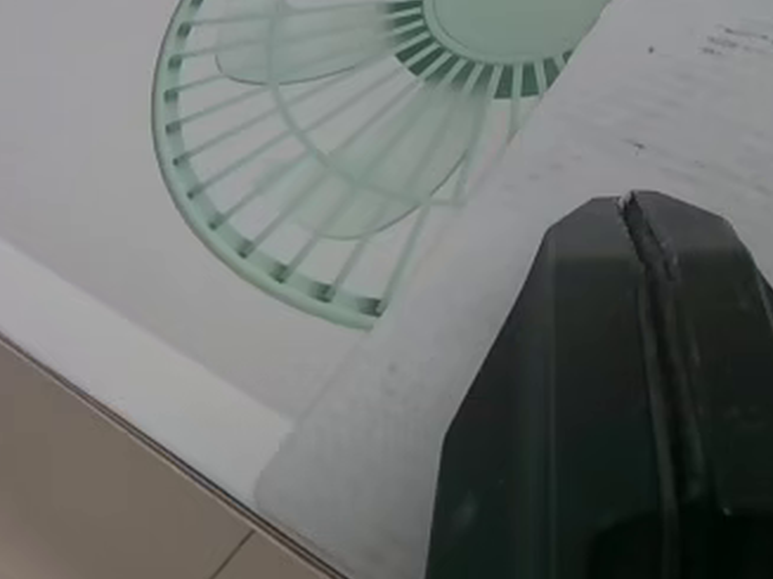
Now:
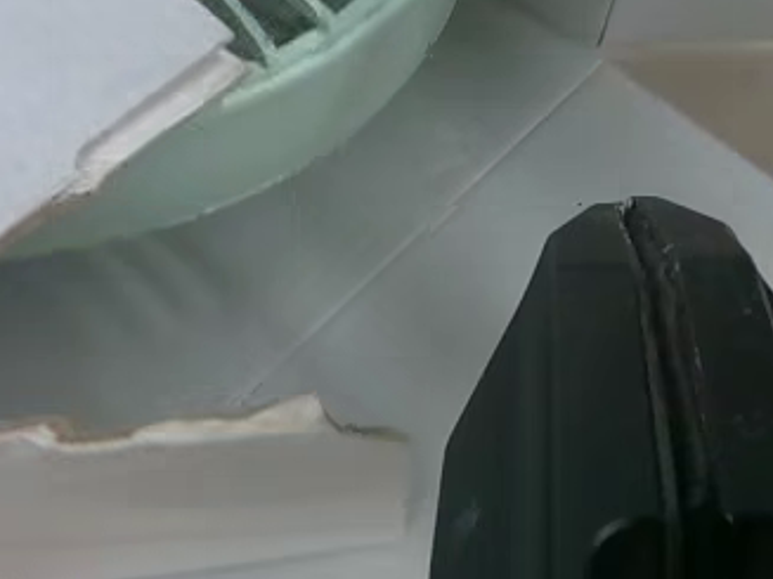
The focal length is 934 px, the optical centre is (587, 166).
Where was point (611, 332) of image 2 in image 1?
on the gripper
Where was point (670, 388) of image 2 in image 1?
on the gripper
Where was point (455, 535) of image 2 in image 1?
on the gripper
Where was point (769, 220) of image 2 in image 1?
out of view
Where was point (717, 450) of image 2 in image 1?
on the gripper
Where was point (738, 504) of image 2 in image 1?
on the gripper
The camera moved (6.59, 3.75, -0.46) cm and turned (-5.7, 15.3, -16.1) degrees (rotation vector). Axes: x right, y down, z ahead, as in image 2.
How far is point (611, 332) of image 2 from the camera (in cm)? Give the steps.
Match in image 1: it moves with the camera, so can't triangulate
Depth by eye: about 7.0 cm
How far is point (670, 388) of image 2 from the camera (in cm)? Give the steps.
Match in image 1: it moves with the camera, so can't triangulate
Depth by eye: about 6.6 cm
